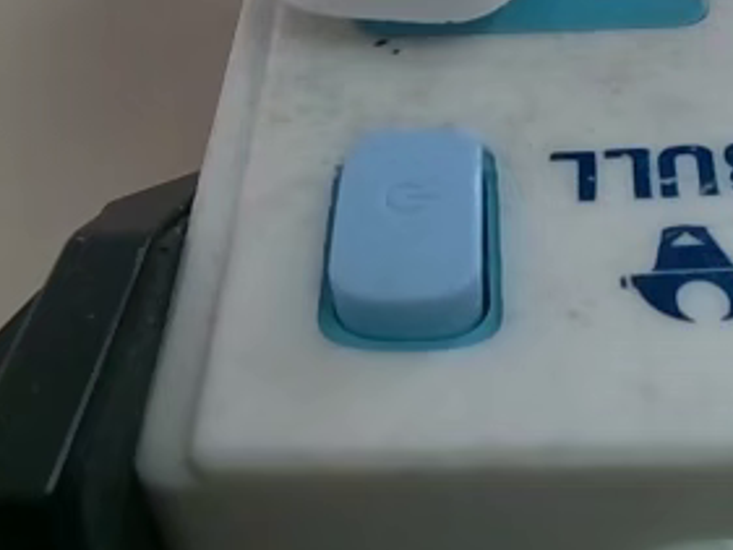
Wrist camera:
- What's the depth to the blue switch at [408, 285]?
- Approx. 69 millimeters
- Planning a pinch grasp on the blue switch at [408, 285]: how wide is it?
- Approx. 11 millimeters
